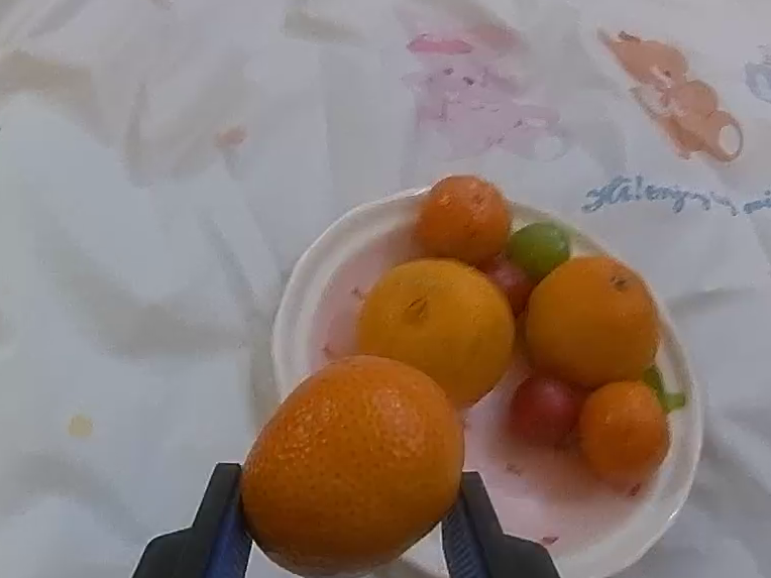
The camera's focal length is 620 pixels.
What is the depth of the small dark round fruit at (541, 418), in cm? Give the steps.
Physical size ≈ 2.9 cm
Opposite edges: (533, 443), (554, 379)
Size in the image = √((554 − 533)² + (443 − 379)²) = 67 px
Distance = focal length × physical size / size in the image = 620 × 2.9 / 67 = 26.8 cm
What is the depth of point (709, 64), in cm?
41.6
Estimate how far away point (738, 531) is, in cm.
23.8
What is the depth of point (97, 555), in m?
0.202
